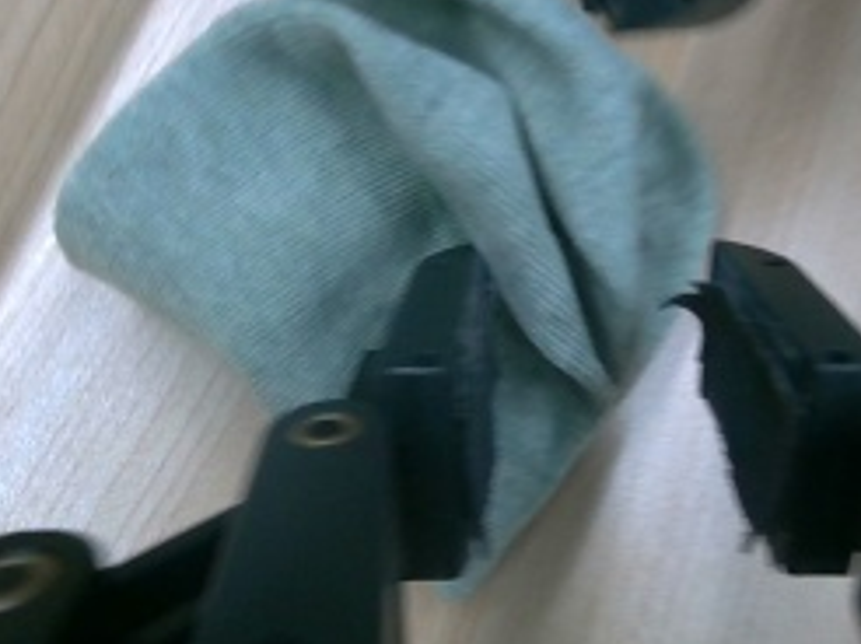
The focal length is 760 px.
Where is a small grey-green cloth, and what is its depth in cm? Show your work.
Pixel: (404, 117)
Endpoints: (207, 34), (620, 386)
Apparent size = sqrt((620 - 207)^2 + (386 - 34)^2) = 543 px
True size: about 6.8 cm
Distance = focal length * true size / apparent size = 760 * 6.8 / 543 = 9.5 cm
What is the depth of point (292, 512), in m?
0.06
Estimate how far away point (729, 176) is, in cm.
14.5
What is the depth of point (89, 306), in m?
0.12
